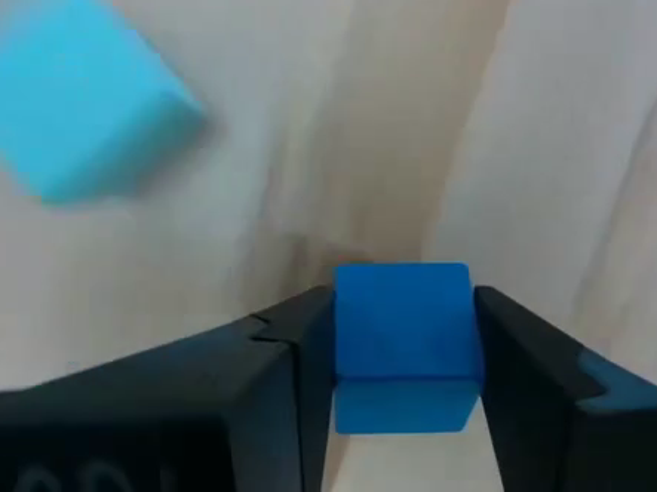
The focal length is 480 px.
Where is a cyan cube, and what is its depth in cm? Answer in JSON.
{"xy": [55, 83], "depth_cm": 8.6}
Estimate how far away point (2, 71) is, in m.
0.085
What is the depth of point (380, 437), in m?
0.128
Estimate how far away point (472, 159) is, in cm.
12.3
